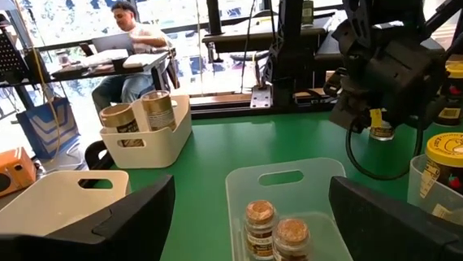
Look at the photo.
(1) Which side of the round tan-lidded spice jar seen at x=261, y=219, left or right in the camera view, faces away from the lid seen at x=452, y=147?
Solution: left
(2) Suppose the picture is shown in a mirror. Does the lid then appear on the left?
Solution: yes
